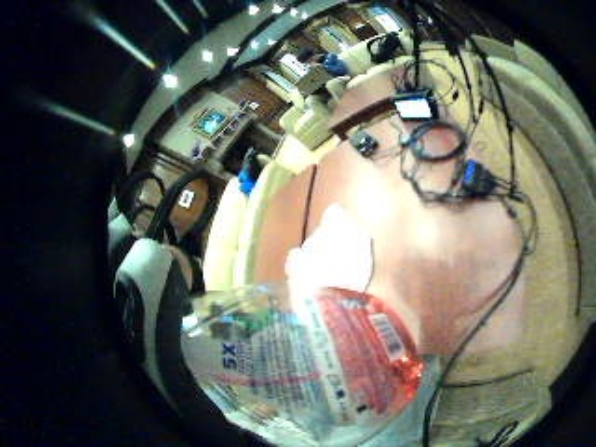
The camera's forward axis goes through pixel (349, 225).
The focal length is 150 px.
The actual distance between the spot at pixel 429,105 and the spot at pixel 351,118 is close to 19 inches.
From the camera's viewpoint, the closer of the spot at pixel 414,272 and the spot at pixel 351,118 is the spot at pixel 414,272.
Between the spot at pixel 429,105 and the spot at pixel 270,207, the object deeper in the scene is the spot at pixel 270,207.
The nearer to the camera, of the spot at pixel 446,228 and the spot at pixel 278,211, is the spot at pixel 446,228.
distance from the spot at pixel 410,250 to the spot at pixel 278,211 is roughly 24 inches
